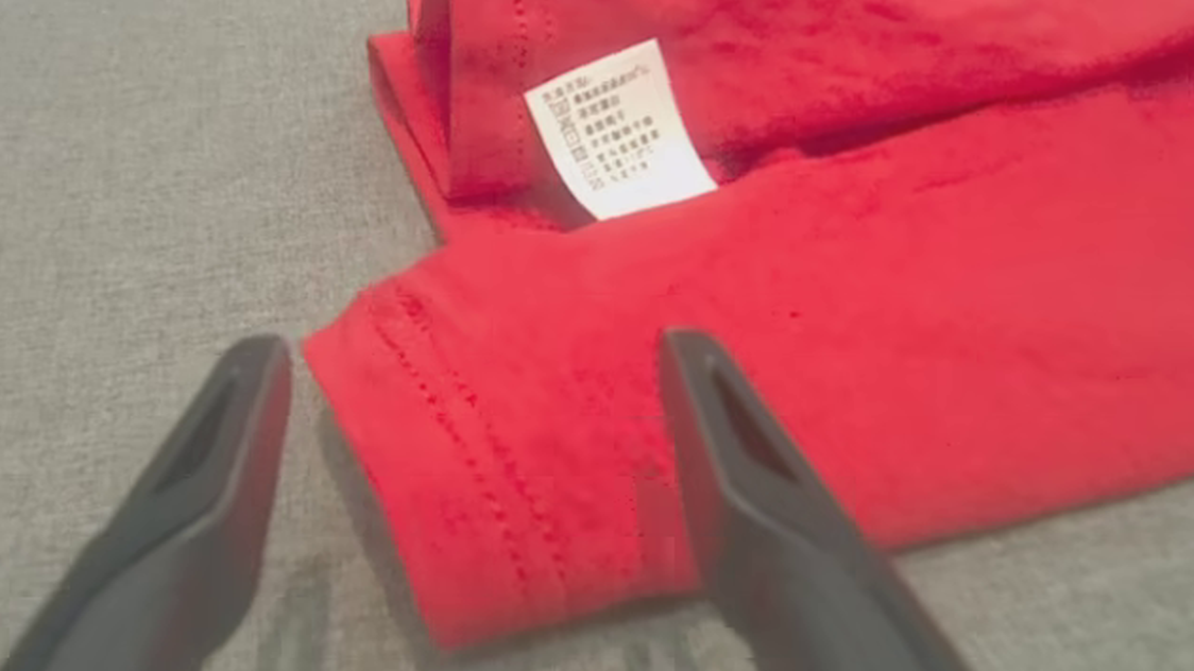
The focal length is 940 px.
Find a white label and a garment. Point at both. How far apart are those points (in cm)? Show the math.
White label: pixel (607, 110), depth ≈ 16.5 cm
Garment: pixel (1102, 237), depth ≈ 15.7 cm
Difference across the image ≈ 8.6 cm
Depth difference = 16.5 - 15.7 = 0.8 cm
Straight-line distance = sqrt(difference across the image^2 + depth difference^2) = sqrt(8.6^2 + 0.8^2) = 8.6 cm
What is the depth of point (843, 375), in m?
0.13
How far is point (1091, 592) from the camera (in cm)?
12.6
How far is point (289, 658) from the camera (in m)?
0.13
